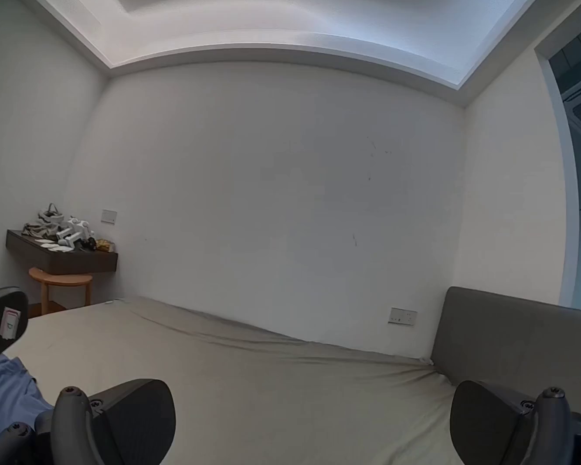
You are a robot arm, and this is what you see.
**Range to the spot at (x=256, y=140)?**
approx. 5.1 feet

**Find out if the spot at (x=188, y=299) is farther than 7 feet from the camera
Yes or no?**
no

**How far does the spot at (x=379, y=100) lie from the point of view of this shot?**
approx. 4.9 feet

